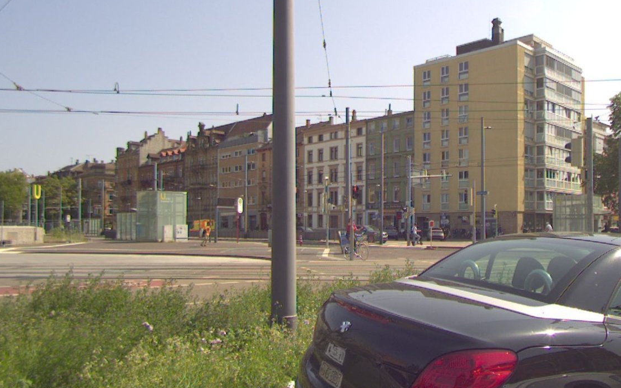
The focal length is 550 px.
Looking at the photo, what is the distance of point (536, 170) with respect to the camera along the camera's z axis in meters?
67.3

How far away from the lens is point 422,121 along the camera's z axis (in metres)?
74.0

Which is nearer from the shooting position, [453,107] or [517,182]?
[517,182]

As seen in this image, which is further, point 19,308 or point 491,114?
point 491,114

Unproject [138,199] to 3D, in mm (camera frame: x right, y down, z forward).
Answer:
(-14601, 435, 48984)

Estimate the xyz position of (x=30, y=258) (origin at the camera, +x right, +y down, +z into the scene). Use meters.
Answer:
(-10.83, 2.45, 22.55)

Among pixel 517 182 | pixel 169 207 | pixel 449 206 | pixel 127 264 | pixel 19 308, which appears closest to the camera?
pixel 19 308

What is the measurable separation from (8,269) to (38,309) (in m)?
12.9

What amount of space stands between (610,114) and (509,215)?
17062 millimetres

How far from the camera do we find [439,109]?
71851mm

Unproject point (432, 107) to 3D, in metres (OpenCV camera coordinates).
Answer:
(16.39, -11.11, 72.45)

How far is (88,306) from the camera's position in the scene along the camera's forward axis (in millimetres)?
6206

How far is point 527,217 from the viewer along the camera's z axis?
2575 inches

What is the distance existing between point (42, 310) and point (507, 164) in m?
63.3

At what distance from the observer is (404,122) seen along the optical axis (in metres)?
76.3

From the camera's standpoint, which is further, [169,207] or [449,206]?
[449,206]

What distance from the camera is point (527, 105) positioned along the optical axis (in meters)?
66.1

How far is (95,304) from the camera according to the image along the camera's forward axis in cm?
648

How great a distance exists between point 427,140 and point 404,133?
15.4ft

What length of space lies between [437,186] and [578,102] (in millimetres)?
25556

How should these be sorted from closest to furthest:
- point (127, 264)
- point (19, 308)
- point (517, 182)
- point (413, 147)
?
point (19, 308), point (127, 264), point (517, 182), point (413, 147)

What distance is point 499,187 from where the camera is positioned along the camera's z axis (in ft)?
211

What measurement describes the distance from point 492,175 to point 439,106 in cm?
1246
